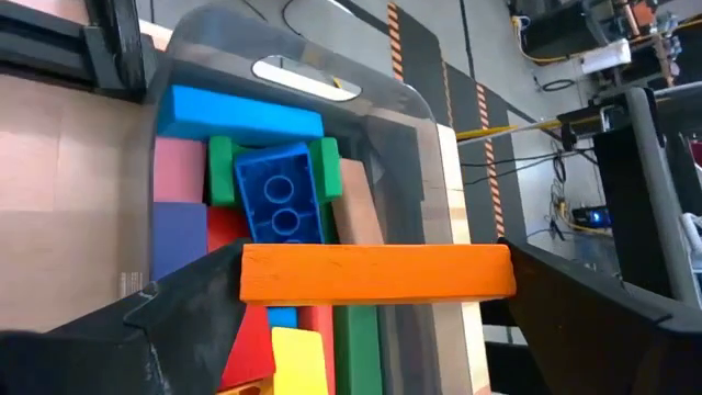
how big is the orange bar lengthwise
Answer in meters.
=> 0.073
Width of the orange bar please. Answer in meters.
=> 0.015
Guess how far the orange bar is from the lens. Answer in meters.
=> 0.090
